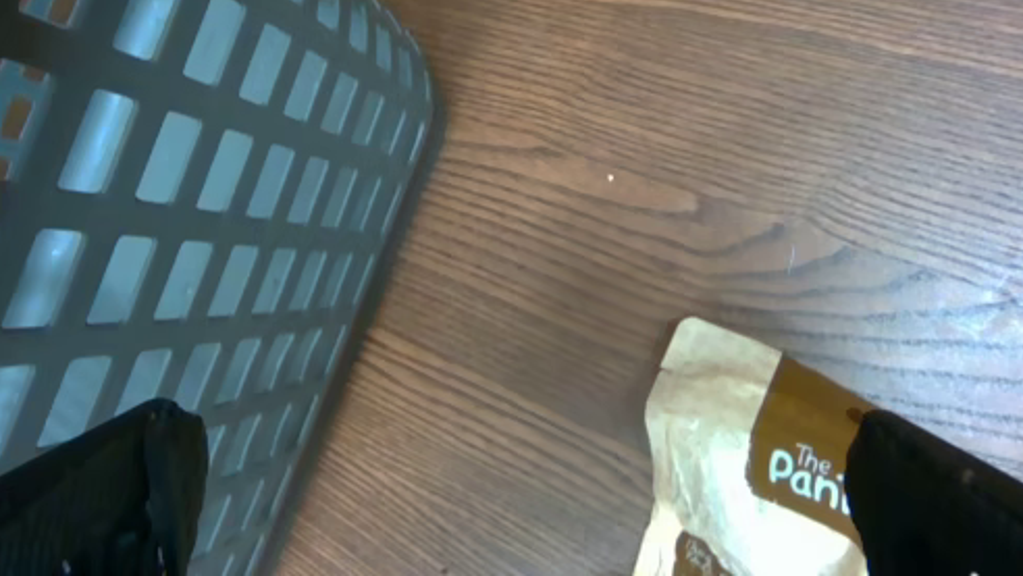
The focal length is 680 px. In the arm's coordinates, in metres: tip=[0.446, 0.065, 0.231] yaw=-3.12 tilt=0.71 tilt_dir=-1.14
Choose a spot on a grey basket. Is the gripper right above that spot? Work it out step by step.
Grey basket: at (150, 119)
Spot straight below the gripper: (671, 365)
Gap right in the image ≈ -0.115 m
Gap up in the image ≈ 0.068 m
Image right, in the arm's axes = (cos(yaw), sin(yaw)) = (cos(-3.12), sin(-3.12)) = (-1.000, -0.022)
Image up, in the arm's axes = (-sin(yaw), cos(yaw)) = (0.022, -1.000)
Move = gap right * image right + gap up * image up = -0.115 * (-1.000, -0.022) + 0.068 * (0.022, -1.000) = (0.116, -0.065) m
Target = tip + move = (0.446, 0.065) + (0.116, -0.065) = (0.562, 0.000) m
Distance to move = sqrt(0.116^2 + (-0.065)^2) = 0.133 m
Lined up (within 0.02 m)? 0.133 >= 0.02, so no
